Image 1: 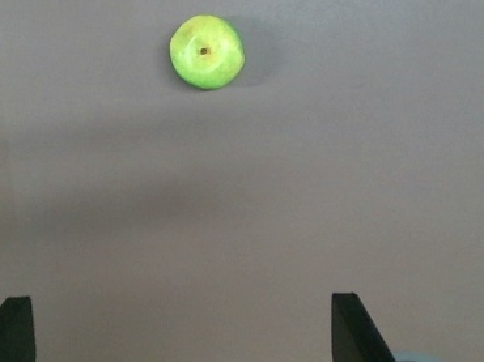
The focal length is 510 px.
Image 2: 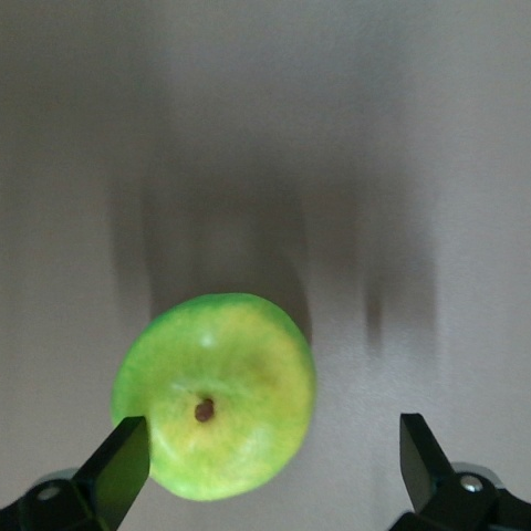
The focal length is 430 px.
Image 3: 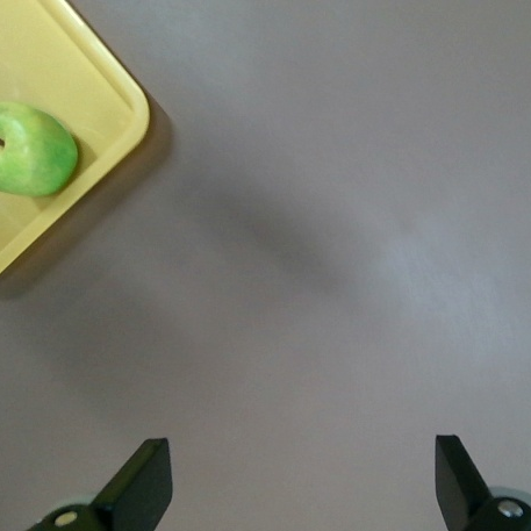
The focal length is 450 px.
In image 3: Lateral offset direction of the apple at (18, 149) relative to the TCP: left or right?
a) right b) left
b
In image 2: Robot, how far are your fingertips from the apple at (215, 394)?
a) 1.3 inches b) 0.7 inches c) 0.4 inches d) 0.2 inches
a
